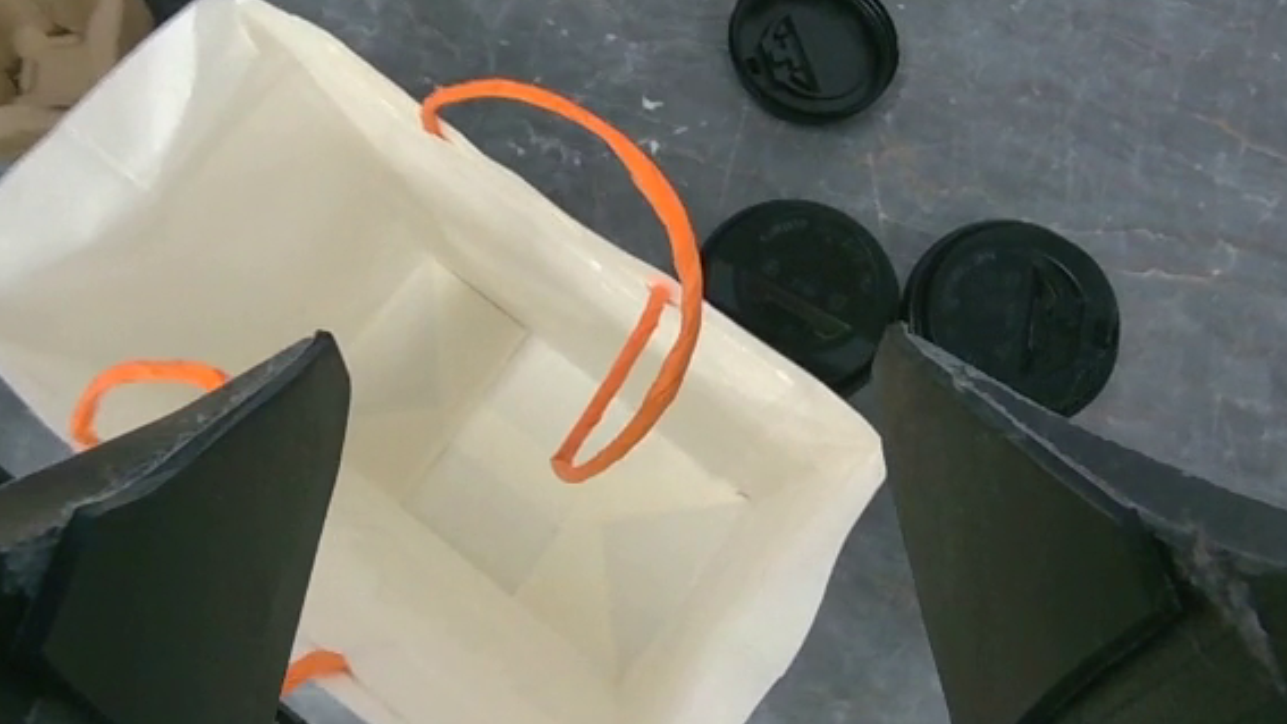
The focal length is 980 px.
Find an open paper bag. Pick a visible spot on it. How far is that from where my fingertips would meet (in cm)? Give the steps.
Where the fingertips would meet: pixel (609, 356), depth ≈ 15.0 cm
Open paper bag: pixel (411, 380), depth ≈ 50.1 cm
Ahead = object depth − fingertip depth = 50.1 − 15.0 = 35.1 cm
Right of the fingertips ≈ -10.4 cm
Down from the fingertips ≈ 5.2 cm
Distance = √(ahead² + right² + down²) = √(35.1² + (-10.4)² + 5.2²) = 37.0 cm
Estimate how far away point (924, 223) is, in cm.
52.2
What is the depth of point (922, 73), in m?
0.546
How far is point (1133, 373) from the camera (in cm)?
49.9
